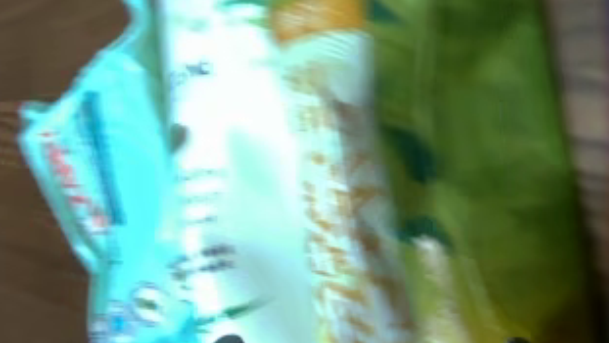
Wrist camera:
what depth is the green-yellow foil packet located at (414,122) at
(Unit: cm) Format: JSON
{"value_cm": 12.1}
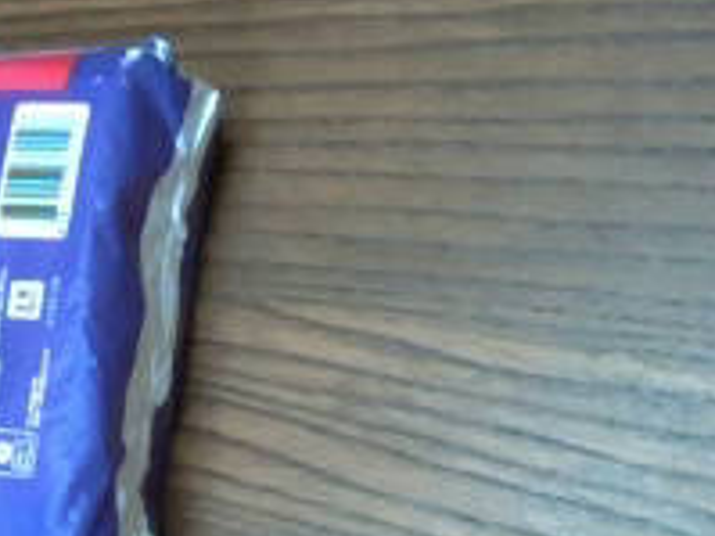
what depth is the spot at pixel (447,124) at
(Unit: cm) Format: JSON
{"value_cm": 30.5}
